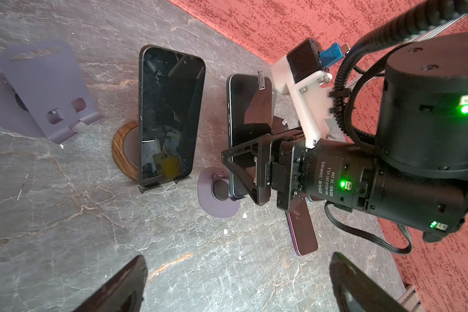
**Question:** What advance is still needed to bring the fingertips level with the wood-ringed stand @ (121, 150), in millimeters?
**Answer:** about 160 millimeters

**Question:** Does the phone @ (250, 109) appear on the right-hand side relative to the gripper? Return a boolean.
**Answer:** true

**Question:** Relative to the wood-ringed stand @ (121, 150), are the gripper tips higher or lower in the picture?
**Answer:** lower

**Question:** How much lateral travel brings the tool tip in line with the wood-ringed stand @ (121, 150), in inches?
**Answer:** left 5.9 inches

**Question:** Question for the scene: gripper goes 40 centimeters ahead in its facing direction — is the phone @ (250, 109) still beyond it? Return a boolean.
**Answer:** false

